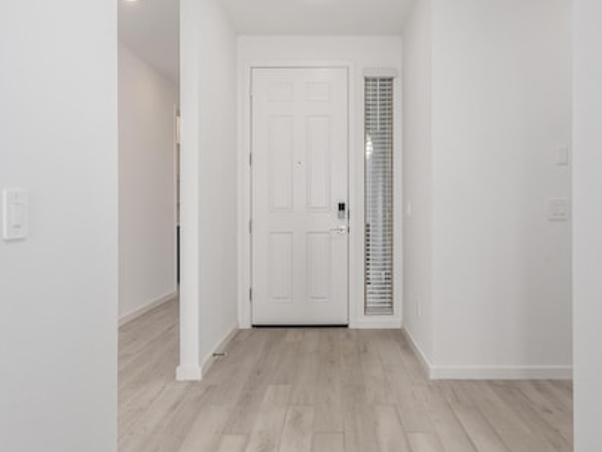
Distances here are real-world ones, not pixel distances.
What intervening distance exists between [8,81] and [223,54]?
2726 millimetres

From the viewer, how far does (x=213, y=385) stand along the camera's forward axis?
9.66ft

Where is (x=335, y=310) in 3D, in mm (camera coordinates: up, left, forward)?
(-744, -315, 4341)

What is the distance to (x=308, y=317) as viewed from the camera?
4.37m

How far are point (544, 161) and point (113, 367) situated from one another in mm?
2622

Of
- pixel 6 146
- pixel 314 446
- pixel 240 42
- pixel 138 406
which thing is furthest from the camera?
pixel 240 42

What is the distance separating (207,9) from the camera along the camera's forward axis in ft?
10.5

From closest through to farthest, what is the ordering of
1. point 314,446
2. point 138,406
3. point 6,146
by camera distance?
point 6,146
point 314,446
point 138,406

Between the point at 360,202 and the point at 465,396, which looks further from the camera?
the point at 360,202

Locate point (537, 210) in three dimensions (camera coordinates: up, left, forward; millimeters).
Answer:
(99, -1475, 2926)

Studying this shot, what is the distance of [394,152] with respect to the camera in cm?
420

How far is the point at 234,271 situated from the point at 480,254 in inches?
82.3

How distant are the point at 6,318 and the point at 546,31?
3151 mm

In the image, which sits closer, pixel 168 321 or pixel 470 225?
pixel 470 225

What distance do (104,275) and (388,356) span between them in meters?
2.30

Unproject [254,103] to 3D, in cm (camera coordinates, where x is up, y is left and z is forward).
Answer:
(110, 40, 429)

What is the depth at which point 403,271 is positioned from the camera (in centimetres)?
416

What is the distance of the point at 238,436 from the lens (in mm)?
2276

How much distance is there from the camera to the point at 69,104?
1502 mm

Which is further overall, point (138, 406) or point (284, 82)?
point (284, 82)

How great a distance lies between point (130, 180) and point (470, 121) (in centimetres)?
331

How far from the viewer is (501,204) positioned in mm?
2927

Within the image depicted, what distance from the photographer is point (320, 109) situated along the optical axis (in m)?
4.26
